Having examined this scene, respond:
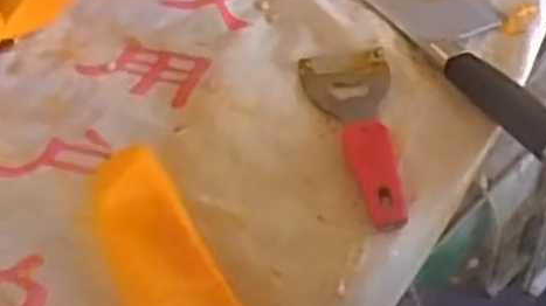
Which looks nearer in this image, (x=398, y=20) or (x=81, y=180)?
(x=81, y=180)

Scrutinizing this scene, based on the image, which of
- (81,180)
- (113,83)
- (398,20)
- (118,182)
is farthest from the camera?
(398,20)

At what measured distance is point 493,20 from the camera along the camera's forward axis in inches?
26.24

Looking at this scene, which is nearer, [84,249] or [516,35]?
[84,249]

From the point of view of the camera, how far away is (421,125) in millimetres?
583

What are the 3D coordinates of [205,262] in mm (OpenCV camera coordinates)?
(-33, 53, 457)

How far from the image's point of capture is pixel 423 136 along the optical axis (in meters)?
0.577

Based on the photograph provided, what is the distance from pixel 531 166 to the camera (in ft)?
1.946

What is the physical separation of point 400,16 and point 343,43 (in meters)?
0.055

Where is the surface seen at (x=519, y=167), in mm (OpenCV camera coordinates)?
(163, 10, 595)

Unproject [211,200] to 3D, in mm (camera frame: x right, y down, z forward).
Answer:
(-34, 27, 523)

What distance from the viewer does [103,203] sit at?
0.457 meters

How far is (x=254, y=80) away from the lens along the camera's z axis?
608 mm

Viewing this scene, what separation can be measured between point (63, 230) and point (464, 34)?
31.5 cm

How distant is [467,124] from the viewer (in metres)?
0.597

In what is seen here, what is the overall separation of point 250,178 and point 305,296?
0.291 feet

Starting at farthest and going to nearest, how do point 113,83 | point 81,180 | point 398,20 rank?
1. point 398,20
2. point 113,83
3. point 81,180

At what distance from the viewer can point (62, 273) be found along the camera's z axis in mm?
489

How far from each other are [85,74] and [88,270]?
0.500 ft

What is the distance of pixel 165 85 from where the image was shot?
59.7 cm

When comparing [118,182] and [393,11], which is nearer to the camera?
[118,182]

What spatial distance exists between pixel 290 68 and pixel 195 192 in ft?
0.447

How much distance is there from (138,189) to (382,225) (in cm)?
14.2
